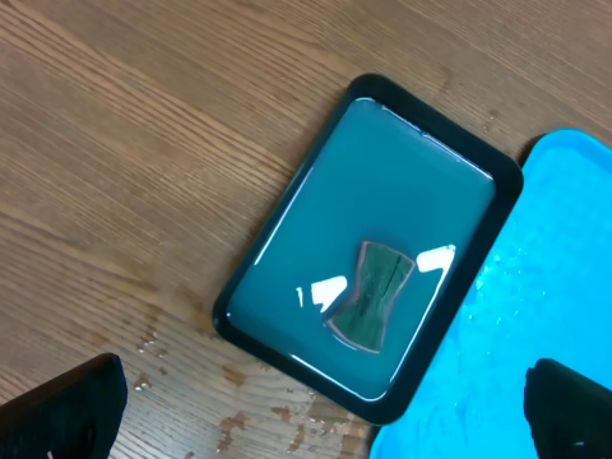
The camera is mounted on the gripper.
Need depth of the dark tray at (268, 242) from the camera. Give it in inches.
15.2
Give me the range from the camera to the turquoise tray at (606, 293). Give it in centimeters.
40.7
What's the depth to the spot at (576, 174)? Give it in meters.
0.417
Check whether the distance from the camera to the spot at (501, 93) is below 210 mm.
No
